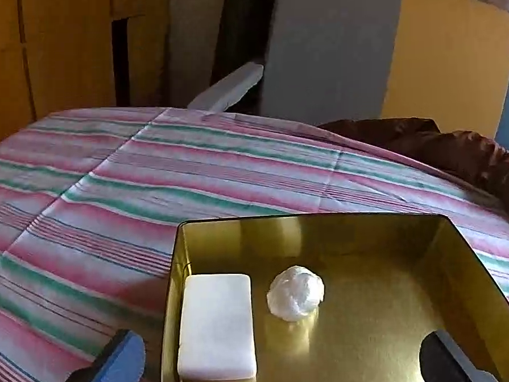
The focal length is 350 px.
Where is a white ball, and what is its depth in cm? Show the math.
Location: (294, 300)
Opposite edges: (280, 319), (310, 270)
Size in the image = sqrt((310 - 280)^2 + (319 - 270)^2) = 57 px
Actual size: about 4.7 cm
Distance = focal length * actual size / size in the image = 350 * 4.7 / 57 = 28.9 cm
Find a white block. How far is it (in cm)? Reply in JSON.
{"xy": [217, 325], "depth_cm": 26.5}
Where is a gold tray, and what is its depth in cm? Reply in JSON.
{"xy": [471, 254], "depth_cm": 30.3}
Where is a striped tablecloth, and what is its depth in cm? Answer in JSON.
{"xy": [66, 197], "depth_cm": 40.0}
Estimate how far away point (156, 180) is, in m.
0.44
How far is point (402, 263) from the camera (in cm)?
36.1
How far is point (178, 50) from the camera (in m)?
1.29
